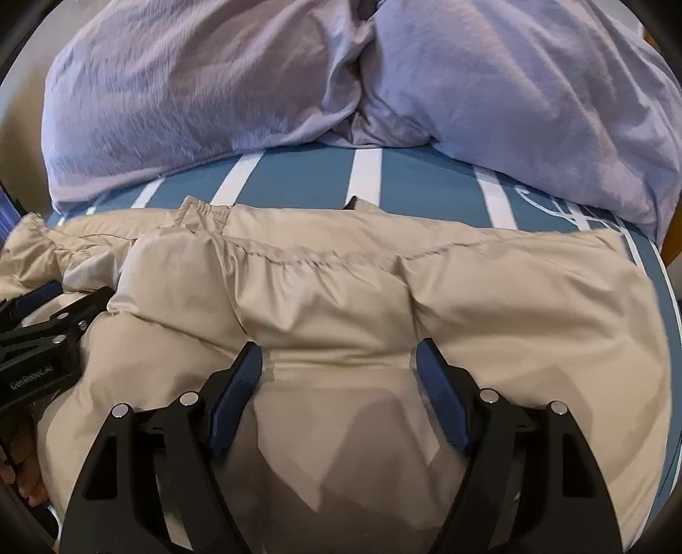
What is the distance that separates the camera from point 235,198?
0.228 m

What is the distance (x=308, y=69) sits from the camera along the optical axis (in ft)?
0.651

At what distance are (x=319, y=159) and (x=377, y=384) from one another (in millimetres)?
229

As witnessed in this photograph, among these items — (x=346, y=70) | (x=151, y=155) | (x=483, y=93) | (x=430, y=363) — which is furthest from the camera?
(x=151, y=155)

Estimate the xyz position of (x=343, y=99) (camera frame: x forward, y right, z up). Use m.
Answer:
(0.227, 0.002, 0.186)

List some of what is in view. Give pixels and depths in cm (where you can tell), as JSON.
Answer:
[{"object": "jacket", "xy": [384, 273], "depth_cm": 11.2}, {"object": "elastic cuff", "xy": [205, 211]}]

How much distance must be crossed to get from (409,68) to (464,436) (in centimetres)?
26.8

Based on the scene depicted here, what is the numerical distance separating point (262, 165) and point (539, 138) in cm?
29.2

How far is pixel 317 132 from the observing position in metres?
0.250

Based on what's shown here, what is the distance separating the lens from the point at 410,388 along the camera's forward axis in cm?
10.4

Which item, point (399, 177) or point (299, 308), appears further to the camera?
point (399, 177)

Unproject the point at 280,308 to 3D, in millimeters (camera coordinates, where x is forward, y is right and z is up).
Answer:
(108, -26, -13)

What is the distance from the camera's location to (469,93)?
17.1 centimetres

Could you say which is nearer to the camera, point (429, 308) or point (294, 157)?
point (429, 308)

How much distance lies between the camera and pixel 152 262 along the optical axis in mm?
99

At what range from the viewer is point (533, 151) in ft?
0.622

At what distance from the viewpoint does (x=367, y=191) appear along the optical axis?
22.5cm

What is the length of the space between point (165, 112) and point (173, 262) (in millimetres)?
221
